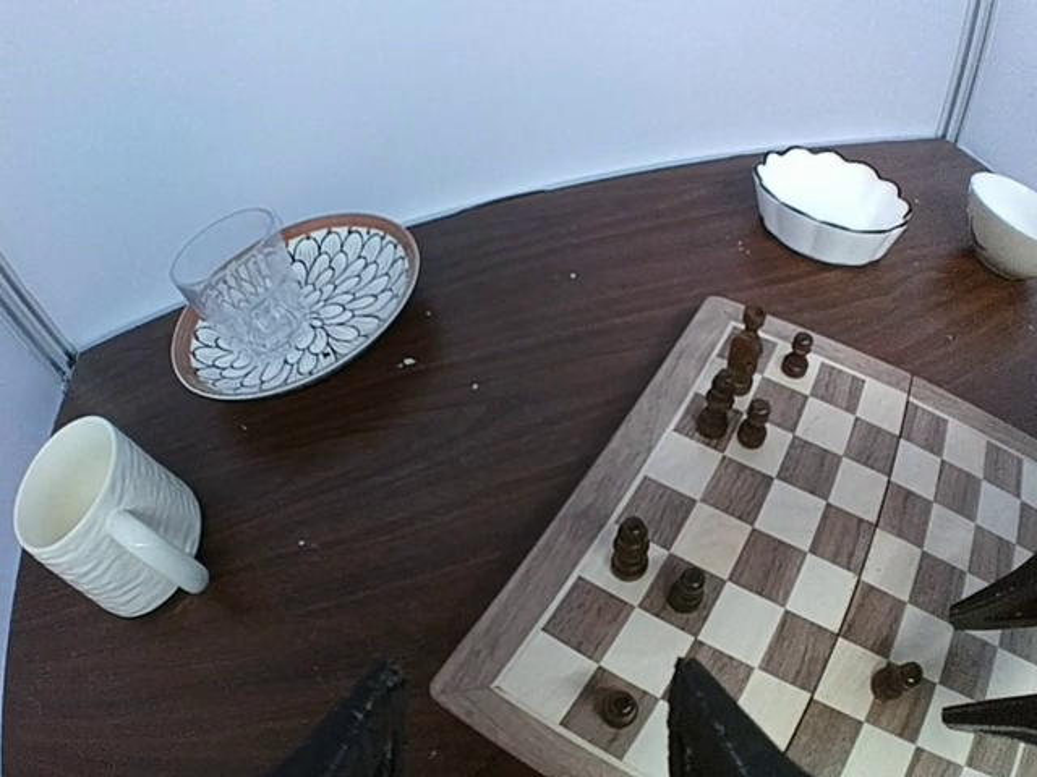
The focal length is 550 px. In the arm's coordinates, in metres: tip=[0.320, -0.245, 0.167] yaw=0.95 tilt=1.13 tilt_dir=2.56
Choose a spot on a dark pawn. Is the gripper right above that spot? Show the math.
Dark pawn: at (616, 706)
Spot straight below the gripper: (566, 743)
Offset right in the image ≈ 0.021 m
Offset up in the image ≈ 0.014 m
Image right, in the arm's axes = (cos(yaw), sin(yaw)) = (cos(0.95), sin(0.95)) = (0.582, 0.813)
Image up, in the arm's axes = (-sin(yaw), cos(yaw)) = (-0.813, 0.582)
Move = offset right × image right + offset up × image up = 0.021 × (0.582, 0.813) + 0.014 × (-0.813, 0.582) = (0.001, 0.025) m
Target = tip + move = (0.320, -0.245) + (0.001, 0.025) = (0.321, -0.220) m
Length of the move = √(0.001² + 0.025²) = 0.025 m
Lined up (within 0.02 m)? 0.025 ≥ 0.02, so no
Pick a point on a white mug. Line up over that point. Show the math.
White mug: at (106, 515)
Spot straight below the gripper: (566, 743)
Offset right in the image ≈ -0.230 m
Offset up in the image ≈ 0.076 m
Image right, in the arm's axes = (cos(yaw), sin(yaw)) = (cos(0.95), sin(0.95)) = (0.582, 0.813)
Image up, in the arm's axes = (-sin(yaw), cos(yaw)) = (-0.813, 0.582)
Move = offset right × image right + offset up × image up = -0.230 × (0.582, 0.813) + 0.076 × (-0.813, 0.582) = (-0.196, -0.143) m
Target = tip + move = (0.320, -0.245) + (-0.196, -0.143) = (0.124, -0.388) m
Length of the move = √((-0.196)² + (-0.143)²) = 0.243 m
Already lined up (within 0.02 m)? 0.243 ≥ 0.02, so no
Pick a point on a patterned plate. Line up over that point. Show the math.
Patterned plate: at (358, 275)
Spot straight below the gripper: (566, 743)
Offset right in the image ≈ -0.159 m
Offset up in the image ≈ 0.330 m
Image right, in the arm's axes = (cos(yaw), sin(yaw)) = (cos(0.95), sin(0.95)) = (0.582, 0.813)
Image up, in the arm's axes = (-sin(yaw), cos(yaw)) = (-0.813, 0.582)
Move = offset right × image right + offset up × image up = -0.159 × (0.582, 0.813) + 0.330 × (-0.813, 0.582) = (-0.361, 0.063) m
Target = tip + move = (0.320, -0.245) + (-0.361, 0.063) = (-0.041, -0.182) m
Length of the move = √((-0.361)² + 0.063²) = 0.366 m
Already lined up (within 0.02 m)? 0.366 ≥ 0.02, so no
